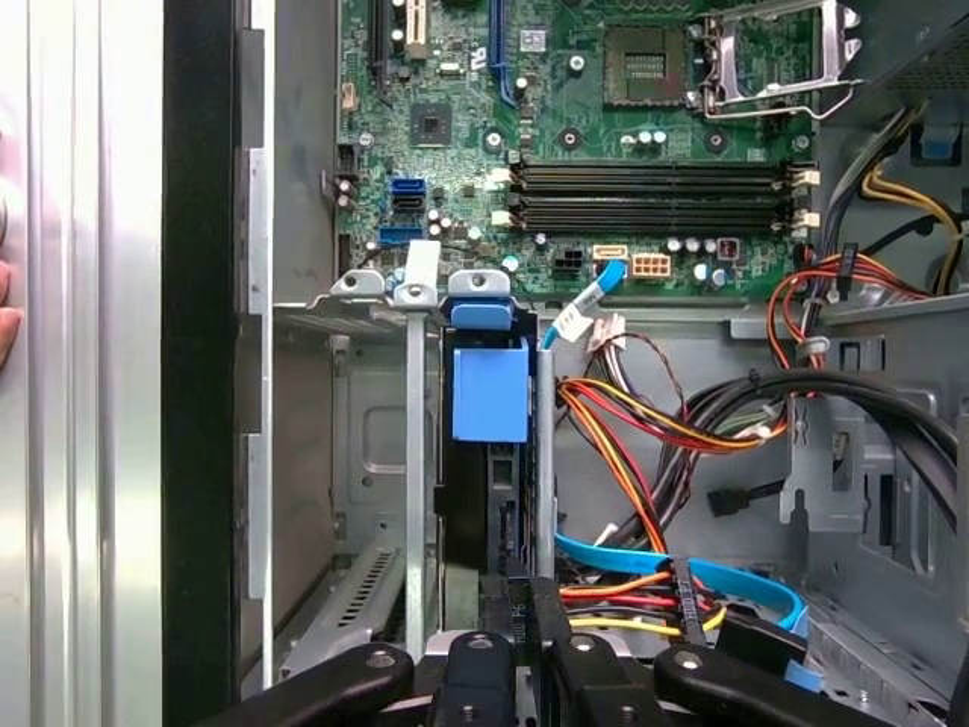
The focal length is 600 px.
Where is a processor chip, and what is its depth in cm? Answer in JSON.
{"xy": [644, 56], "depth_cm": 30.7}
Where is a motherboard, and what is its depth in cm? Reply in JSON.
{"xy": [533, 135], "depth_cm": 30.9}
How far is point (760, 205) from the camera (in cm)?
30.2
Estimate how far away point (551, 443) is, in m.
0.18
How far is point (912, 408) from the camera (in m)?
0.22
